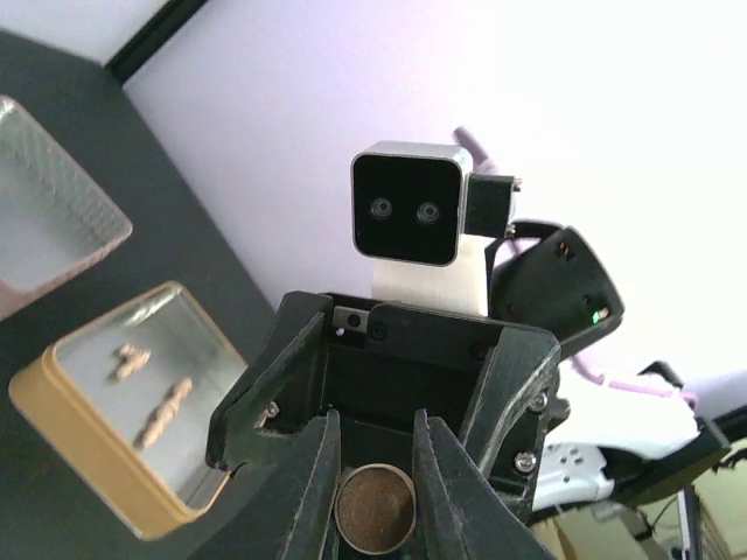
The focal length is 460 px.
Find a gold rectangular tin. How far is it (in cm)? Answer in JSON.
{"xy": [71, 404], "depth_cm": 33.9}
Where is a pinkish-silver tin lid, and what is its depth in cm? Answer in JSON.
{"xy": [46, 198], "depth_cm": 47.9}
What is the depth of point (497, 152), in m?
0.706
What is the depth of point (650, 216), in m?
0.686
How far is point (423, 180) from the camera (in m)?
0.164
